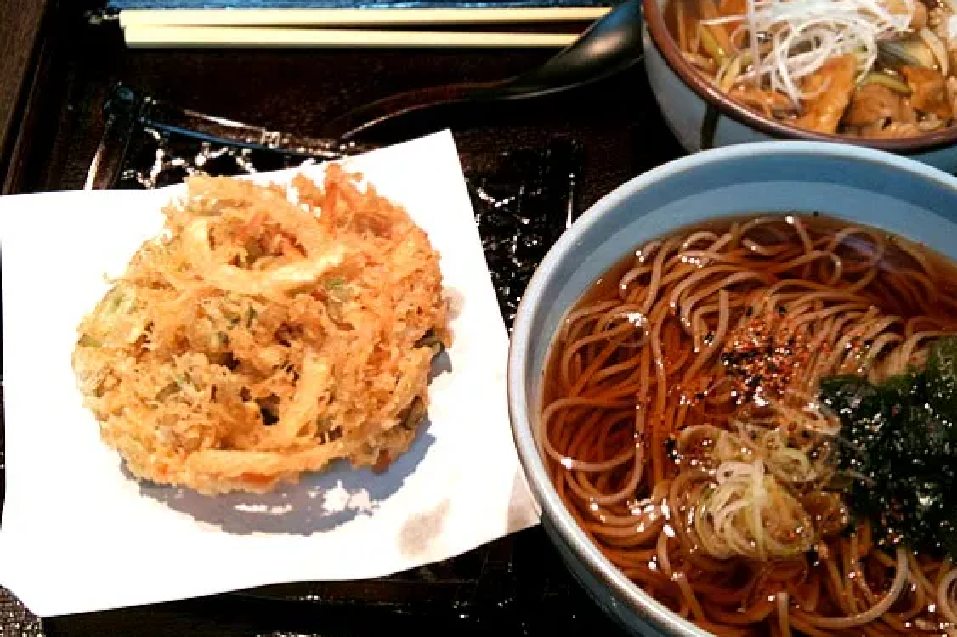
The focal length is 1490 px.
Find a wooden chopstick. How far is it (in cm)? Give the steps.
Location: (356, 16)
Edges: (118, 16), (607, 12)
Size in the image = √((607 − 118)² + (16 − 12)²) = 489 px
Physical size ≈ 20.2 cm
Depth = focal length × physical size / size in the image = 1490 × 20.2 / 489 = 61.6 cm
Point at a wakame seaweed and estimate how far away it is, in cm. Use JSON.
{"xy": [942, 469], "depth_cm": 44.0}
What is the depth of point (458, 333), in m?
0.533
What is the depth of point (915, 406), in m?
0.449
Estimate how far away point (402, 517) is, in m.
0.489
